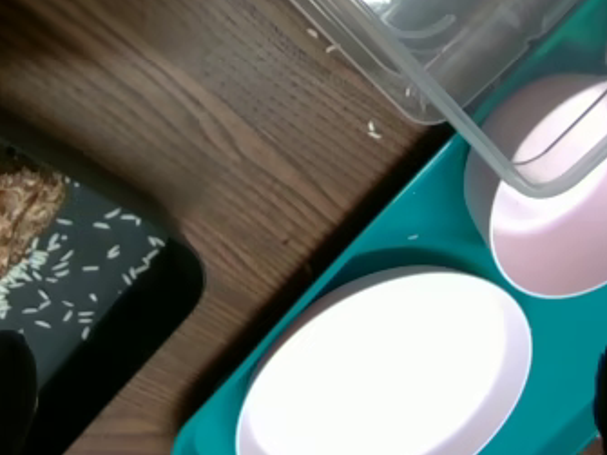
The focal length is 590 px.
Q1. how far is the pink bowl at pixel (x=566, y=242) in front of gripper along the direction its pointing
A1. 20.6 centimetres in the pointing direction.

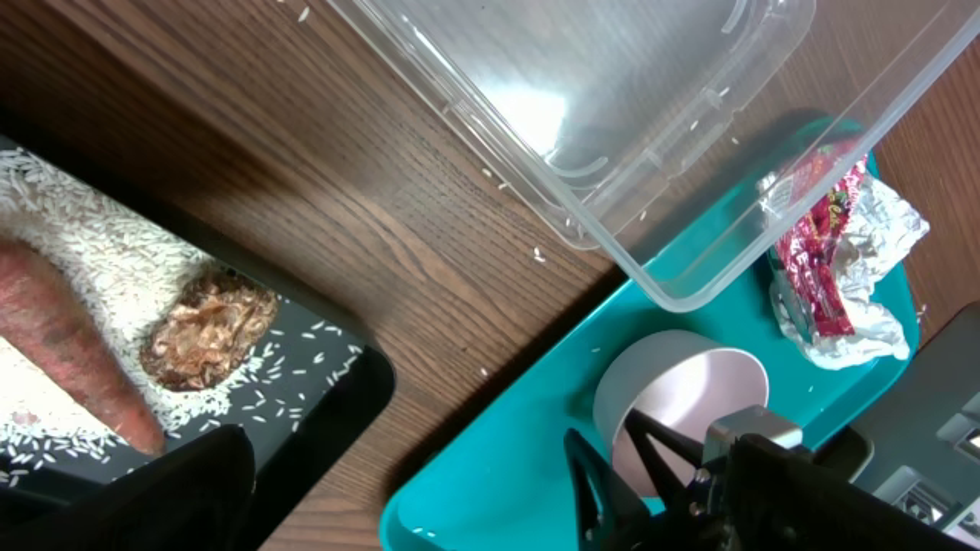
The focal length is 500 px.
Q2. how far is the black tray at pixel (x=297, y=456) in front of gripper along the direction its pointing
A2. 13.2 centimetres in the pointing direction.

